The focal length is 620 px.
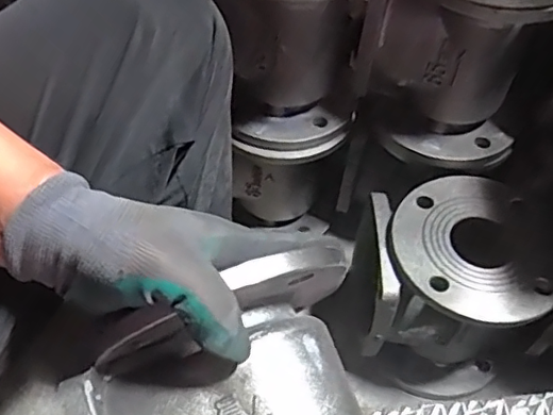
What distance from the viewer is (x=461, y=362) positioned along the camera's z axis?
72.5 centimetres

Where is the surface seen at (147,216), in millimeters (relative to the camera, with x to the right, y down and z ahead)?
(-66, 5, 314)

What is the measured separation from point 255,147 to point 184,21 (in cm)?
31.5

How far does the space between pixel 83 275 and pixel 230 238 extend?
0.260ft

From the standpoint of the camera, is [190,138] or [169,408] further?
[190,138]

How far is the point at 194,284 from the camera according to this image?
29.5 cm

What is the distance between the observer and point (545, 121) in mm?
710

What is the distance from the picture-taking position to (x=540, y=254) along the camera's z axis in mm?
599

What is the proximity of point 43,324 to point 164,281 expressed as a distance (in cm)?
50.1

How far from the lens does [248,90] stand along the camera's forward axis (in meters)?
0.668

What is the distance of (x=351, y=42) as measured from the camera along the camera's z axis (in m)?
0.844

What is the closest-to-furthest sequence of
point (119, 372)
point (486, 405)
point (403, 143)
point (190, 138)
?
point (119, 372), point (190, 138), point (486, 405), point (403, 143)

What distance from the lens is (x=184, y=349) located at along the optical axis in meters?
0.365

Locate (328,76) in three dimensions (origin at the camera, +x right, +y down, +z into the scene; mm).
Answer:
(57, -145, 711)

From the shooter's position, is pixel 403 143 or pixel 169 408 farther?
pixel 403 143

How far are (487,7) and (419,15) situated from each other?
0.235 ft

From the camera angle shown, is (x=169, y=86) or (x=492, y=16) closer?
(x=169, y=86)

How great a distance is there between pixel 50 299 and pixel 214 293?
0.483 metres

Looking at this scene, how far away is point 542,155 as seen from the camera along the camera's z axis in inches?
28.83

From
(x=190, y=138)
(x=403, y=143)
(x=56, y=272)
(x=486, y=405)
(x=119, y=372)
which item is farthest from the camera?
(x=403, y=143)

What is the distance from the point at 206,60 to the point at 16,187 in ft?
0.498

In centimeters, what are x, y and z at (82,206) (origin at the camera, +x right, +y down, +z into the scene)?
(-10.0, 0.0, 31.6)

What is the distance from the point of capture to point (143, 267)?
0.293m
